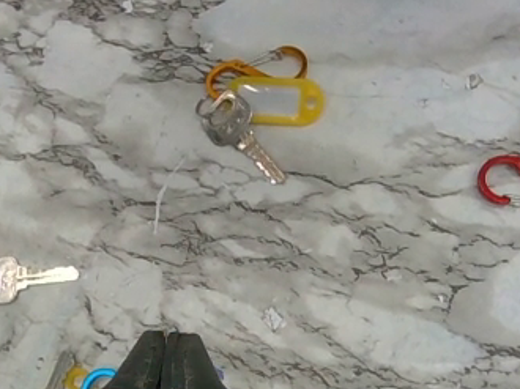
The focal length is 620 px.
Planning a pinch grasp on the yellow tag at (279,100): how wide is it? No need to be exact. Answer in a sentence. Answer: The width across the yellow tag at (279,100) works out to 0.02 m.
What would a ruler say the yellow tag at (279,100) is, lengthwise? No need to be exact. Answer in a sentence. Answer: The estimated length of the yellow tag at (279,100) is 0.04 m.
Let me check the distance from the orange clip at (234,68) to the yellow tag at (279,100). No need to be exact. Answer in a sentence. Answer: The 3D distance between the orange clip at (234,68) and the yellow tag at (279,100) comes to 0.03 m.
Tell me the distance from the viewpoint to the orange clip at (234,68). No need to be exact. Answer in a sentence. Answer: The estimated depth of the orange clip at (234,68) from the camera is 0.31 m.
